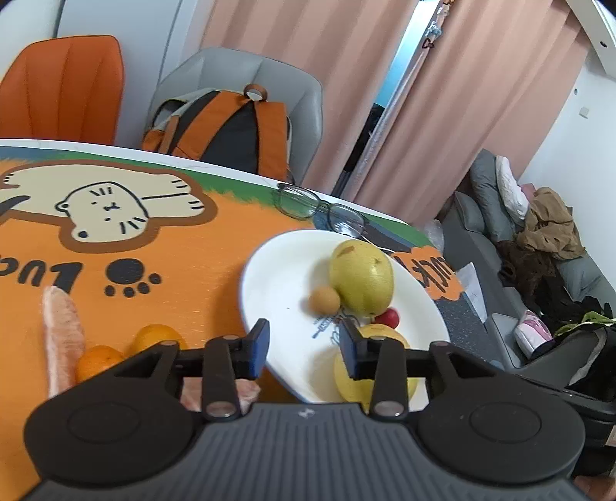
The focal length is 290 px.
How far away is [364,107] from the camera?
1.36 m

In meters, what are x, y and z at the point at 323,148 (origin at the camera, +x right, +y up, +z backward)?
(0.104, 0.599, -1.499)

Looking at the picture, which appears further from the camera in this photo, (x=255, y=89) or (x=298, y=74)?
(x=298, y=74)

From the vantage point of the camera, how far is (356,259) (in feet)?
0.83

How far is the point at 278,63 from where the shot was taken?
2.196 feet

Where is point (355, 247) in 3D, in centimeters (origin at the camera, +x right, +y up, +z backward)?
(4.8, 0.9, -26.6)

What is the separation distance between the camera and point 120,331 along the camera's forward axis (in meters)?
0.18

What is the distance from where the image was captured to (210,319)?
0.22 metres

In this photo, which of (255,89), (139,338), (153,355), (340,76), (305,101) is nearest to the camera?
(153,355)

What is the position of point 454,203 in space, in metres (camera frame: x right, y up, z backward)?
(1.092, 0.391, -1.860)

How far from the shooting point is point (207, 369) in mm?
77

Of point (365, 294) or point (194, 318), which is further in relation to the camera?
point (365, 294)

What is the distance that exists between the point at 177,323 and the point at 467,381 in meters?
0.20

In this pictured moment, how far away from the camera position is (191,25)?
66.0 centimetres

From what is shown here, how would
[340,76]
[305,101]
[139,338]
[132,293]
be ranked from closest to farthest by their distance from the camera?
[139,338], [132,293], [305,101], [340,76]

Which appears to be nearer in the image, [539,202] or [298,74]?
[298,74]

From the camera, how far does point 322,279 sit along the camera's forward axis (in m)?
0.29

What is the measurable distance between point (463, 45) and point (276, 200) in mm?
1589

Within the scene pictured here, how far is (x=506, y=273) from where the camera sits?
1384mm

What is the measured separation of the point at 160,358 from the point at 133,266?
0.18m

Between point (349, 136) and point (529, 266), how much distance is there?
1.32 meters

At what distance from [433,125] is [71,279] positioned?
5.805ft

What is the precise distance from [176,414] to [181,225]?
26.6 cm
